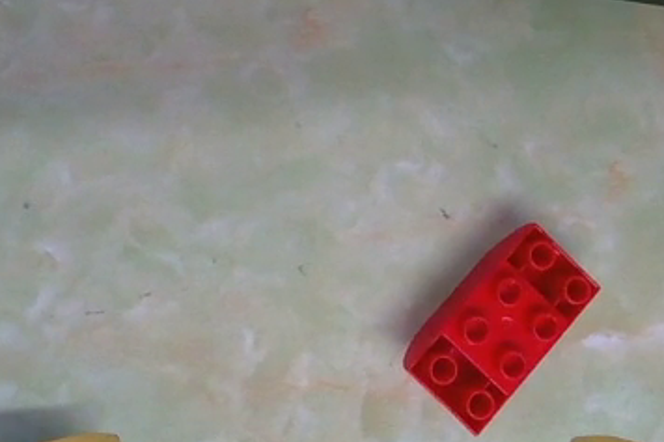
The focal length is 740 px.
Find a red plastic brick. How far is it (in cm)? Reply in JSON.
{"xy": [504, 327], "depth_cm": 23.3}
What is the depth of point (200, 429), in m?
0.23
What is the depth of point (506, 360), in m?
0.23
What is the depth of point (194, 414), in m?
0.23
